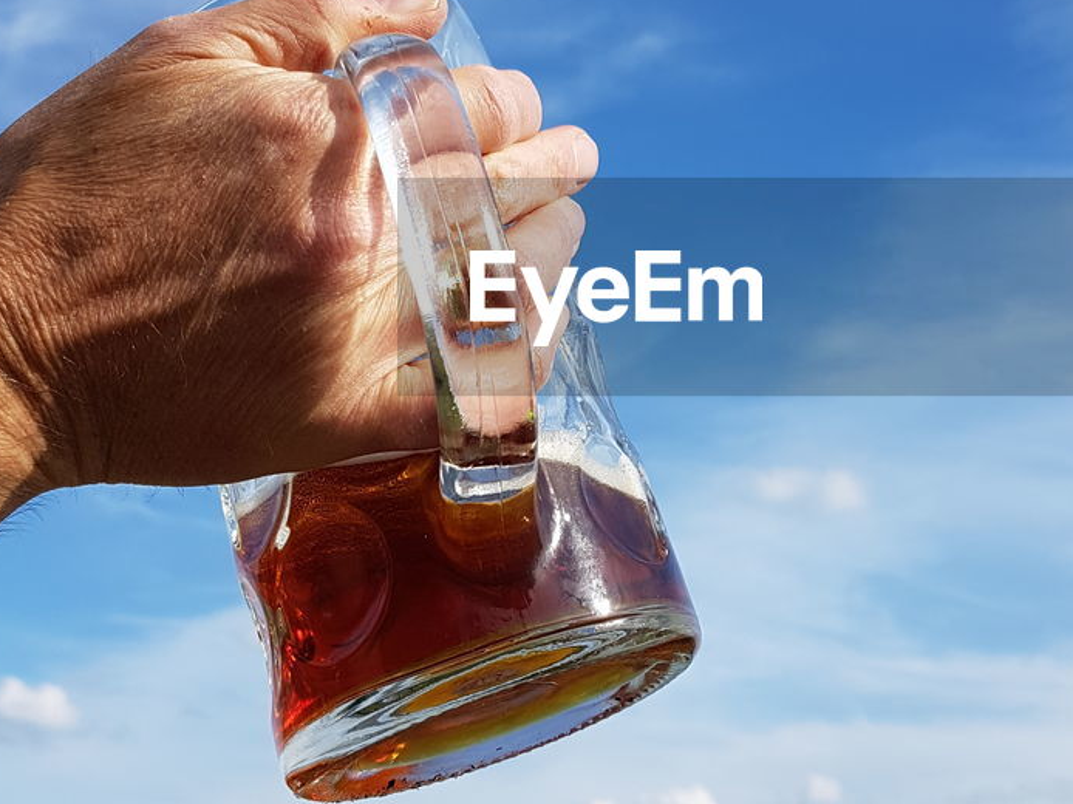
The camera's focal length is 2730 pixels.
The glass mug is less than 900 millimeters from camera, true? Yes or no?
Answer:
yes
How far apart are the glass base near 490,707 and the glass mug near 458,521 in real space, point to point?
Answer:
approx. 63 millimeters
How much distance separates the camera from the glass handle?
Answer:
approx. 494 millimeters
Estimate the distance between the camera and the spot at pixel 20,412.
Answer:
approx. 544 millimeters
